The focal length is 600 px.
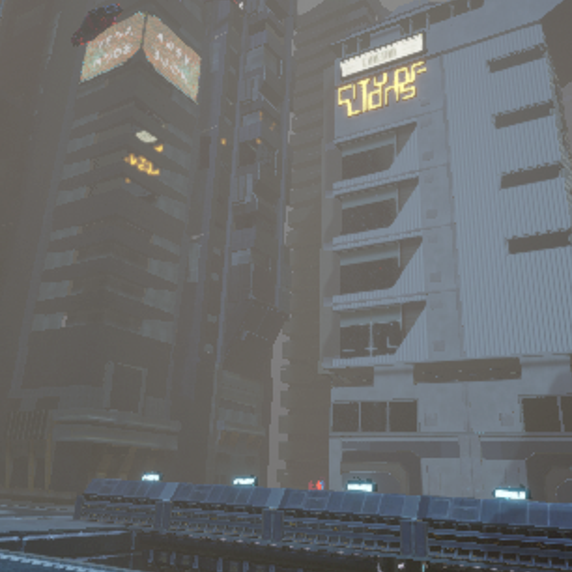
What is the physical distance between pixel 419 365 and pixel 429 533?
98.1 ft

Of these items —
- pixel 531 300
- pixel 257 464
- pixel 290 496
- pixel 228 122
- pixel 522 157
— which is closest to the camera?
pixel 290 496

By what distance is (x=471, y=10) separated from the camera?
5971cm

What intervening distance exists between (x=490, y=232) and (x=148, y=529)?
36063 mm

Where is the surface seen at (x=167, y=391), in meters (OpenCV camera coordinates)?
(-10.50, 9.15, 53.31)

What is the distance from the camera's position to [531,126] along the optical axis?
5118cm

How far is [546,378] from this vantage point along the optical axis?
4529 centimetres

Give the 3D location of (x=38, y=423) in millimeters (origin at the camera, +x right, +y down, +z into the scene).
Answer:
(-18771, 10265, 45796)

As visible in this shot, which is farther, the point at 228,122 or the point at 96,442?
the point at 228,122

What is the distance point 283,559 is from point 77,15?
58.3 meters

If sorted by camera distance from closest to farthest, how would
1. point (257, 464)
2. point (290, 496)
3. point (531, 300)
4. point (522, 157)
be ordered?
point (290, 496)
point (531, 300)
point (522, 157)
point (257, 464)

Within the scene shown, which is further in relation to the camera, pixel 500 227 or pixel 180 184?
pixel 180 184

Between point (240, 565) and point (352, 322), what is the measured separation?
104 ft

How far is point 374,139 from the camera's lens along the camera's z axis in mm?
60112

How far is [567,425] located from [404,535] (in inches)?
1054

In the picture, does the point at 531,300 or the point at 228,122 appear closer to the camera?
the point at 531,300

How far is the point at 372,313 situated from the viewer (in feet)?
180

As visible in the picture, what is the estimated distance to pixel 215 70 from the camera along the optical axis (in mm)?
63248

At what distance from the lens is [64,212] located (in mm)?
54600

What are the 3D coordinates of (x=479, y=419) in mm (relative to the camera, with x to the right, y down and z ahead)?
(14818, 10115, 47023)

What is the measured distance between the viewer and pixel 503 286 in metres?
48.8

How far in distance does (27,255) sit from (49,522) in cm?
3051

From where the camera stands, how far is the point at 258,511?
25954 millimetres
